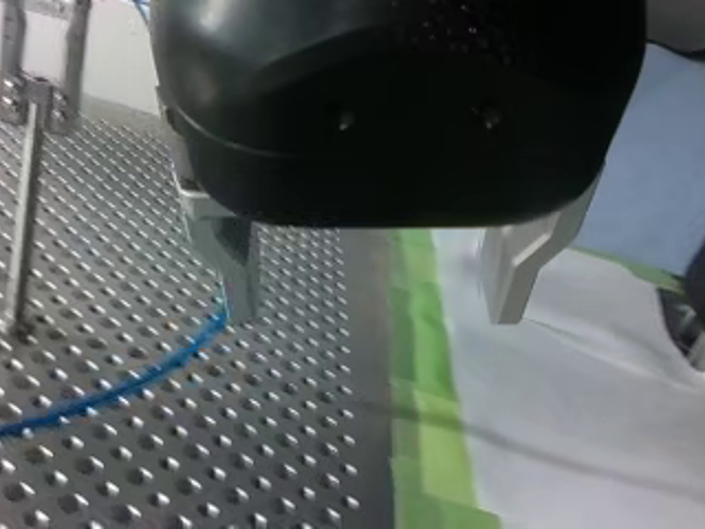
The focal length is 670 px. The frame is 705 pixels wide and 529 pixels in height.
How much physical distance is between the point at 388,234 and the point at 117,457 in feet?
1.169

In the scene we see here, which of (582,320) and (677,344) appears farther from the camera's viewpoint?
(677,344)

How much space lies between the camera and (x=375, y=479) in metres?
0.309

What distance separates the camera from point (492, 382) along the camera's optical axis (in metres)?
0.427

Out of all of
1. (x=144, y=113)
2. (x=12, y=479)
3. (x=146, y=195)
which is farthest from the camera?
(x=144, y=113)

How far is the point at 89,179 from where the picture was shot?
49.3cm

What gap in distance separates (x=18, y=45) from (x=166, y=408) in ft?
0.543

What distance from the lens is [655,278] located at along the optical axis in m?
0.741

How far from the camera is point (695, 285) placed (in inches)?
28.61

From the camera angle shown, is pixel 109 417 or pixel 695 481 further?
pixel 695 481

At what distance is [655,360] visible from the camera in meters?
0.592

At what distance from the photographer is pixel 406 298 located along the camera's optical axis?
48.7 centimetres

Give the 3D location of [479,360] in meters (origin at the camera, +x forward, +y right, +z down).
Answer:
(0.446, 0.084, 0.064)

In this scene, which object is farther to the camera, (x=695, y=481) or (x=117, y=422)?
(x=695, y=481)

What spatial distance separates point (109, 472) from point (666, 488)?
31.0 centimetres

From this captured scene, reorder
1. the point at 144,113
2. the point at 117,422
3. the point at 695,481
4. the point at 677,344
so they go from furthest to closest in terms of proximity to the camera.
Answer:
the point at 677,344
the point at 144,113
the point at 695,481
the point at 117,422

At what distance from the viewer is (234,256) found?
154 millimetres

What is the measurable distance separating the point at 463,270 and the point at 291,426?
0.952 feet

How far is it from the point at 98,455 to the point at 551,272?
19.08 inches

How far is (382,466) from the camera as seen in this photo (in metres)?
0.319

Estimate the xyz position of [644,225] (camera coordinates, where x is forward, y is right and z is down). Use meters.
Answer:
(0.872, 0.369, -0.048)

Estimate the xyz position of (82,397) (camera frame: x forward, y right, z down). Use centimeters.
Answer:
(29.3, -12.1, 6.0)

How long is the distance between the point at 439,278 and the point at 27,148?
33.5cm
